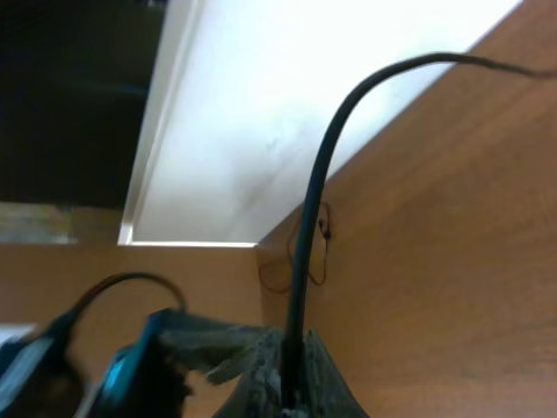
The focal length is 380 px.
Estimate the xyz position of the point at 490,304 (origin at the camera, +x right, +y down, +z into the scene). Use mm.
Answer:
(270, 122, 464)

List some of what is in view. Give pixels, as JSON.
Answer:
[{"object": "long cable", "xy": [318, 174]}]

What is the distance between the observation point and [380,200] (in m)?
0.67

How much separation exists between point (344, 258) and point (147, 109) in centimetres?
45.4

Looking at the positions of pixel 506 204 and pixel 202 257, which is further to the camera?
pixel 202 257

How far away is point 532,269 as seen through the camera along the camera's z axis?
0.42m

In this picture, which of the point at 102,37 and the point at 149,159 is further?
the point at 102,37

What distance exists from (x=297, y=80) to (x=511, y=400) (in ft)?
1.64

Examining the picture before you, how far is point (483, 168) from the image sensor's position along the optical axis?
0.49 meters

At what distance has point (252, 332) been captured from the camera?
0.23 meters

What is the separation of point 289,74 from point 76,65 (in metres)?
0.78

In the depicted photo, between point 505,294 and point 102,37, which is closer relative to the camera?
point 505,294

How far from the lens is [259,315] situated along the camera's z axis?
107.9cm

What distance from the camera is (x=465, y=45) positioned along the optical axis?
0.52 meters

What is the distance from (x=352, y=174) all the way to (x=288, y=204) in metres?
0.23

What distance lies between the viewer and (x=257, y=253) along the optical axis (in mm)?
1161

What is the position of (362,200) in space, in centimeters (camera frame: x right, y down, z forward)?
(16.1, -1.7, 71.4)

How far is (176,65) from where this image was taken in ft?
1.67
